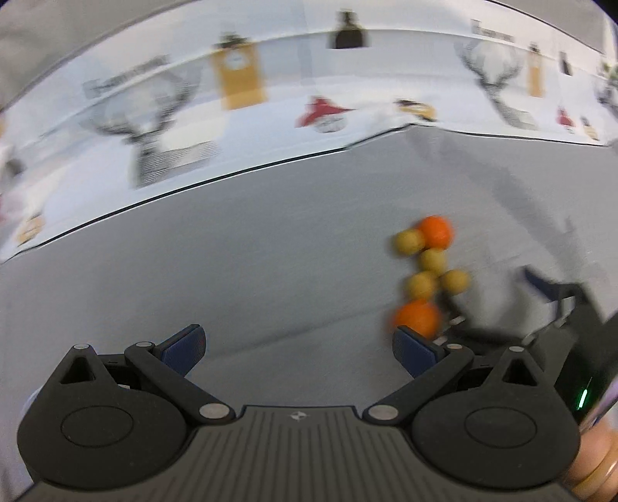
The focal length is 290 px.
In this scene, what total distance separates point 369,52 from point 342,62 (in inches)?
1.77

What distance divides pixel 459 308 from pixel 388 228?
102 mm

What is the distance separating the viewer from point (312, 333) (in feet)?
0.737

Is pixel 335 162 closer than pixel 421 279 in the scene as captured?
No

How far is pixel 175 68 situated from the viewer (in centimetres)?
29.8

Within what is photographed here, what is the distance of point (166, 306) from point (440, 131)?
0.372 meters

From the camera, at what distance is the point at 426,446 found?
4.3cm

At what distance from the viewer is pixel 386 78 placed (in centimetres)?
36.8

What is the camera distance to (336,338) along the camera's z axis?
0.222 m

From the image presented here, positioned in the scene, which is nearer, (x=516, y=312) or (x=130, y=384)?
(x=130, y=384)

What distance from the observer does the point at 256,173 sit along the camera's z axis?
12.20 inches

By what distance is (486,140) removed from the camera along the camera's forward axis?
0.328 meters

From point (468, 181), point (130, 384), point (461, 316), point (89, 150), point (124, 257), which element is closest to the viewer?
point (130, 384)

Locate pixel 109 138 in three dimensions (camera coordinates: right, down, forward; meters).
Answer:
(-0.288, -0.181, 0.335)

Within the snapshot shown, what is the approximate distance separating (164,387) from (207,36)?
395 millimetres

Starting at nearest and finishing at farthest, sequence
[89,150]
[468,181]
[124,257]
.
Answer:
1. [124,257]
2. [468,181]
3. [89,150]

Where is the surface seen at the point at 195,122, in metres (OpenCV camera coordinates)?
(-0.148, -0.190, 0.351)

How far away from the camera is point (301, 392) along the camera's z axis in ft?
0.664

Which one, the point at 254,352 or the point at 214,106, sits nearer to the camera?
the point at 254,352

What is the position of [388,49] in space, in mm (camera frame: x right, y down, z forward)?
(130, -312, 332)

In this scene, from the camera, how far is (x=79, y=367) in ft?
0.225

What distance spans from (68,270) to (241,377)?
0.810 ft
